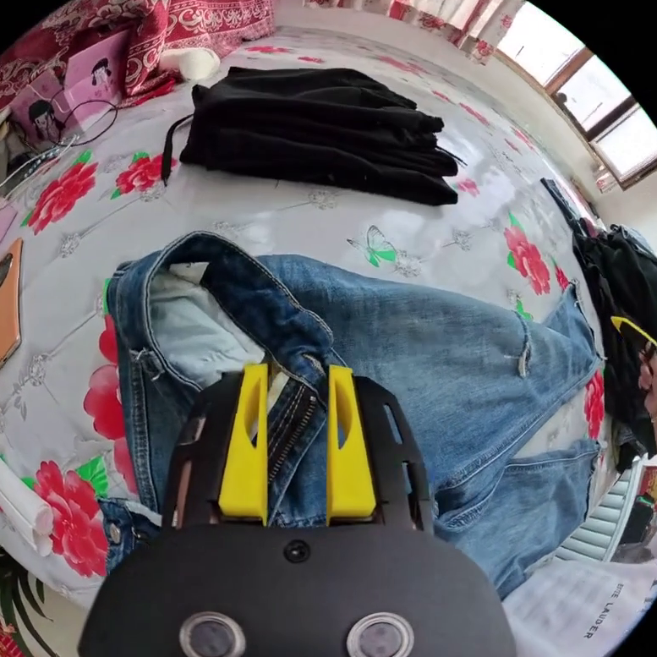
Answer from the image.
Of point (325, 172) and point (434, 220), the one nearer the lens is point (325, 172).
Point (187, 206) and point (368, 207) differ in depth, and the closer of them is point (187, 206).
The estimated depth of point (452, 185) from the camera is 389 mm.
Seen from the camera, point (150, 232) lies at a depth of 216 mm.
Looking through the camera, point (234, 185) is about 259 mm away.
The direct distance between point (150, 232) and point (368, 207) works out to 271 mm.
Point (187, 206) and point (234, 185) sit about 64 mm from each other.
